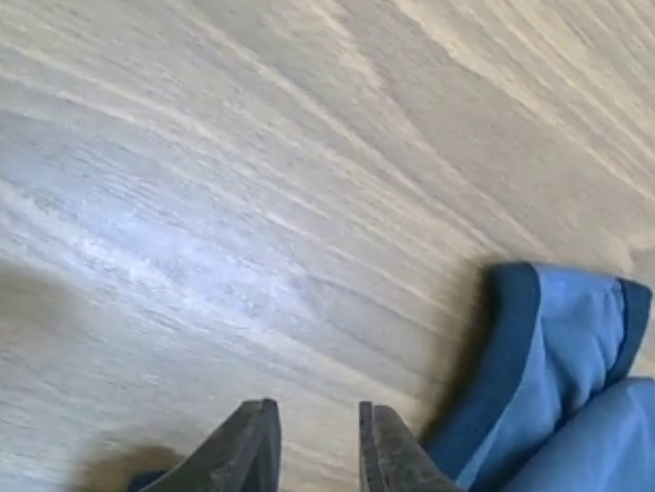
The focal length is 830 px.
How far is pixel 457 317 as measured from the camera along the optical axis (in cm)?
26.4

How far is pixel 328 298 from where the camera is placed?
23.2cm

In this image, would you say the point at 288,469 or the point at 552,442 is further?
the point at 552,442

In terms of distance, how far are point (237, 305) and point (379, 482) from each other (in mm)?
118

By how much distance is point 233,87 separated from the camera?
20.5 cm

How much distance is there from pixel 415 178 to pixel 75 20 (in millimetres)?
105

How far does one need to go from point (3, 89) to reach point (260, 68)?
6.2 centimetres

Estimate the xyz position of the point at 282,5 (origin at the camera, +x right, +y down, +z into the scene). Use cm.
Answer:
(-1.1, -5.9, 21.0)

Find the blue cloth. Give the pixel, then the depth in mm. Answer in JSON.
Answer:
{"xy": [577, 448], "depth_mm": 269}

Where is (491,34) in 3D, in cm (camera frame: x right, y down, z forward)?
(4.9, -6.3, 25.4)

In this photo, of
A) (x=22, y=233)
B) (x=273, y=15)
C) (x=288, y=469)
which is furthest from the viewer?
(x=288, y=469)

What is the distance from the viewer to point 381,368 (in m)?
0.25

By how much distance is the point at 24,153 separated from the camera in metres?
0.18

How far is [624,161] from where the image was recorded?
30.3 centimetres

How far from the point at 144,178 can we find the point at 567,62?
0.15 meters

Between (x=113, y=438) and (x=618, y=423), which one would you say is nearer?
(x=113, y=438)

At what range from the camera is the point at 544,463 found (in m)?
0.26

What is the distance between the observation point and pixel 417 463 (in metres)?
0.11
